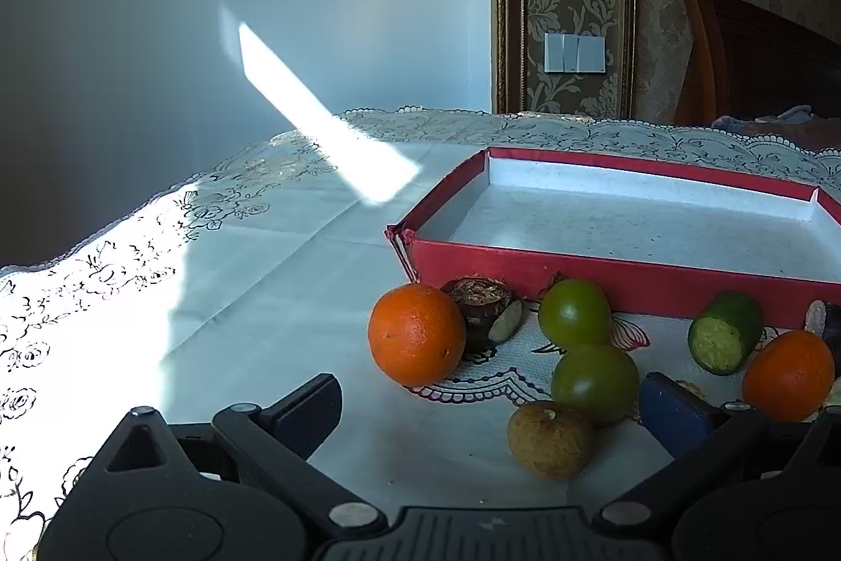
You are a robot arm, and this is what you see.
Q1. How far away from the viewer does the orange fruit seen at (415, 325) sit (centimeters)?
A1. 17.9 cm.

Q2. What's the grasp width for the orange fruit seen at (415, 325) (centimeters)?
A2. The orange fruit seen at (415, 325): about 4.0 cm.

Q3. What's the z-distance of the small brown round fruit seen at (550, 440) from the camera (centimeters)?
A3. The small brown round fruit seen at (550, 440) sits about 14.3 cm away.

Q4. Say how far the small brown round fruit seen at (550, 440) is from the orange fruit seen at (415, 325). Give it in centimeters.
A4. approx 7.0 cm

